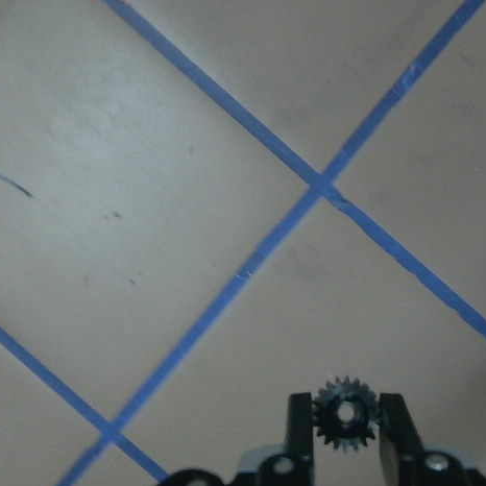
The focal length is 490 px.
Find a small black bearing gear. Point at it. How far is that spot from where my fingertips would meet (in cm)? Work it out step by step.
Where the fingertips would meet: at (345, 425), depth ≈ 16.0 cm
Small black bearing gear: at (345, 406), depth ≈ 16.4 cm
Forward = object depth - fingertip depth = 16.4 - 16.0 = 0.4 cm
Right of the fingertips ≈ 0.0 cm
Down from the fingertips ≈ -0.5 cm
Distance = sqrt(forward^2 + right^2 + down^2) = sqrt(0.4^2 + 0.0^2 + (-0.5)^2) = 0.6 cm
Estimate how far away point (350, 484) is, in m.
0.351
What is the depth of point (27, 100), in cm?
33.8
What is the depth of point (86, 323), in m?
0.355
